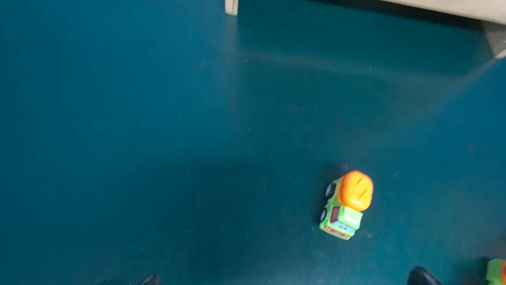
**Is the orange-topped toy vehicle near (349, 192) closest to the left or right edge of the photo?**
right

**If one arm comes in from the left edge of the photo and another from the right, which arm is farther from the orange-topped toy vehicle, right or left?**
left

